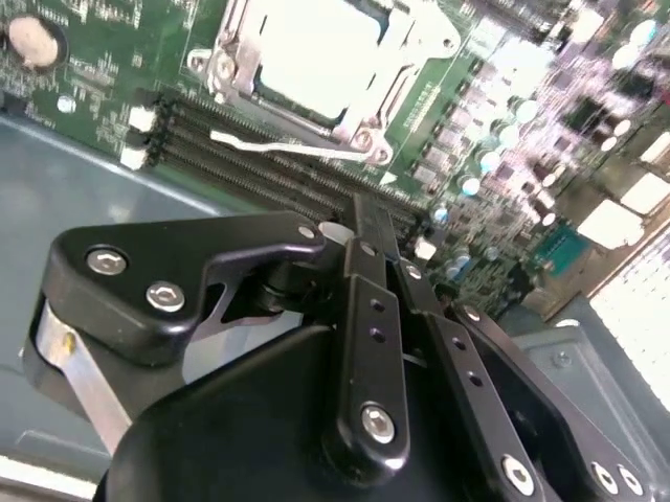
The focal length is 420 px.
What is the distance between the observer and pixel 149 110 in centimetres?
18.2

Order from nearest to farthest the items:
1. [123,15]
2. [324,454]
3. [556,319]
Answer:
[324,454] < [123,15] < [556,319]

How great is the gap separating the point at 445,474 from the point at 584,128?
0.17 m

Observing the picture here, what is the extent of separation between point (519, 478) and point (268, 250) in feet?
0.22

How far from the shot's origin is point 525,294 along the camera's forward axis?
0.22 metres

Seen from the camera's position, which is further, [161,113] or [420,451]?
[161,113]

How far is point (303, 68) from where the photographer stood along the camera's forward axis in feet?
0.58

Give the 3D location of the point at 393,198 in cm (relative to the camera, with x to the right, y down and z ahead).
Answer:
(3.1, -2.6, 21.5)

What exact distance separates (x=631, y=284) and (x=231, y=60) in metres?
0.20

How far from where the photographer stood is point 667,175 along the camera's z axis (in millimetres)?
184

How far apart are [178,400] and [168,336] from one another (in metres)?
0.01

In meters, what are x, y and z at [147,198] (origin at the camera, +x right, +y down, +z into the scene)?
(-0.090, -0.025, 0.201)

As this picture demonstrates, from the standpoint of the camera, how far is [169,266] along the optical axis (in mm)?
79

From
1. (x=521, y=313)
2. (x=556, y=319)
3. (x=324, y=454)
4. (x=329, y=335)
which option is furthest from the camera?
(x=521, y=313)

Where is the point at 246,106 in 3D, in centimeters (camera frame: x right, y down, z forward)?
(-4.0, -6.6, 19.0)

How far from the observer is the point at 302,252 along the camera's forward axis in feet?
0.35

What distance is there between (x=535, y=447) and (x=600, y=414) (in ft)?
0.30

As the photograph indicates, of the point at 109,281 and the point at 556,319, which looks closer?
the point at 109,281

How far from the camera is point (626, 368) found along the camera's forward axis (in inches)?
6.59

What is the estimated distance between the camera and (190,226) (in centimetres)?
9.2

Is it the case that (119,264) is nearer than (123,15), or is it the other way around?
(119,264)

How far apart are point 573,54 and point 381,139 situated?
8.3 centimetres

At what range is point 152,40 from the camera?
0.590ft
